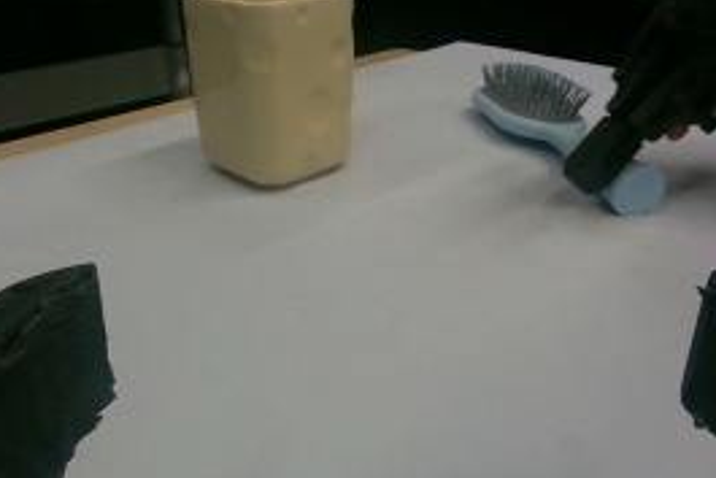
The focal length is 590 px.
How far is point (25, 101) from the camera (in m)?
1.666
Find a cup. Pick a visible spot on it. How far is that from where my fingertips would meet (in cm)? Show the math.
Where the fingertips would meet: at (390, 306), depth ≈ 11.4 cm
Cup: at (266, 28), depth ≈ 31.9 cm
Forward = object depth − fingertip depth = 31.9 − 11.4 = 20.5 cm
Right of the fingertips ≈ -5.0 cm
Down from the fingertips ≈ -13.8 cm
Straight-line distance = √(forward² + right² + down²) = √(20.5² + (-5.0)² + (-13.8)²) = 25.2 cm
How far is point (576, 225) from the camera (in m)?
0.334
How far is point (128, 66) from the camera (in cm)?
180.8
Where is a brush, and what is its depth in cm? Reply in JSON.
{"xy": [528, 98], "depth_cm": 45.1}
